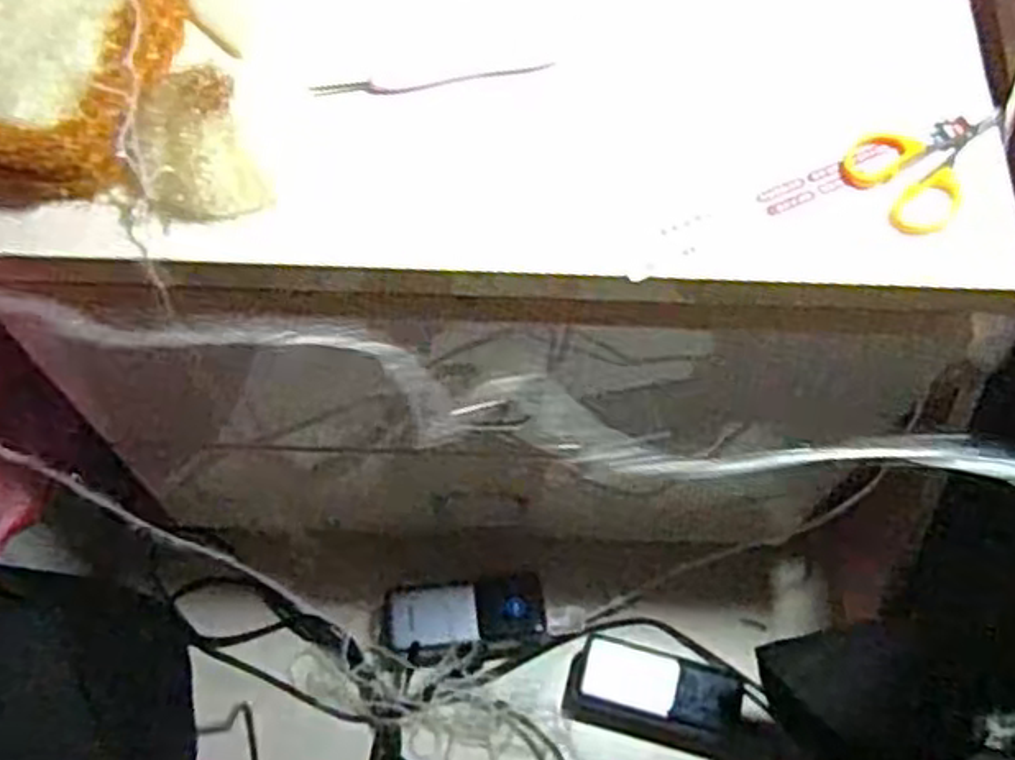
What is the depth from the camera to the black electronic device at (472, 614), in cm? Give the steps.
Edge pixels: (378, 630), (546, 611)
Real span across the line of sight ≈ 13.9 cm
Span in pixels = √((546 − 378)² + (630 − 611)²) = 169 px
Focal length ≈ 1020 px
Depth = focal length × real span ÷ span in pixels = 1020 × 13.9 ÷ 169 = 83.9 cm
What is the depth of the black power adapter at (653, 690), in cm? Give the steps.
Edge pixels: (569, 672), (742, 720)
Real span across the line of sight ≈ 14.4 cm
Span in pixels = √((742 − 569)² + (720 − 672)²) = 180 px
Depth = focal length × real span ÷ span in pixels = 1020 × 14.4 ÷ 180 = 81.6 cm
